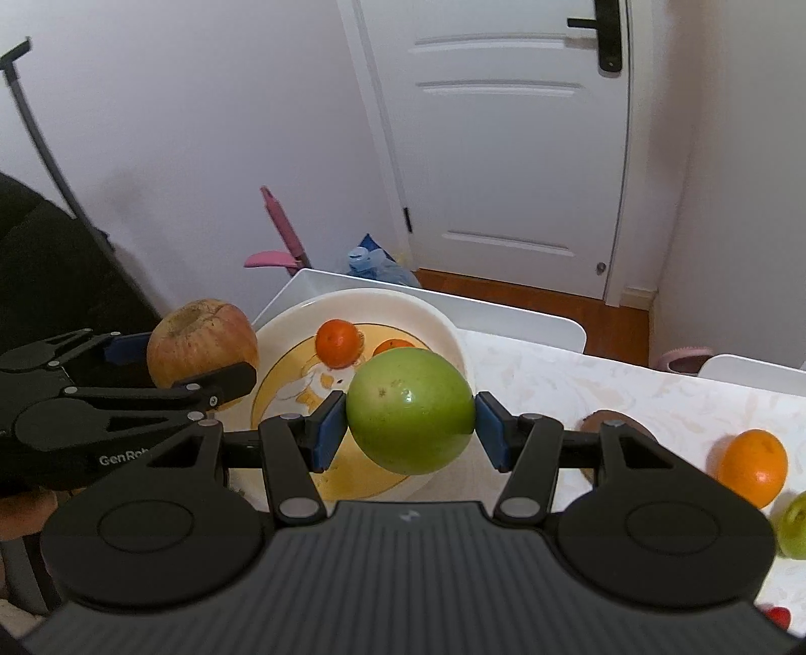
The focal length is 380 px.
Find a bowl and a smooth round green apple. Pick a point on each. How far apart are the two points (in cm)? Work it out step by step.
Bowl: pixel (292, 378), depth ≈ 31.3 cm
Smooth round green apple: pixel (409, 405), depth ≈ 11.7 cm
Offset in the image plane ≈ 10.4 cm
Depth offset = 31.3 − 11.7 = 19.6 cm
Distance = √(offset in the image plane² + depth offset²) = √(10.4² + 19.6²) = 22.2 cm
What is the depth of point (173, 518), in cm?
4.6
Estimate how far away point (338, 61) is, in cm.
95.6
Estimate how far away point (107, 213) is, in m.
0.51
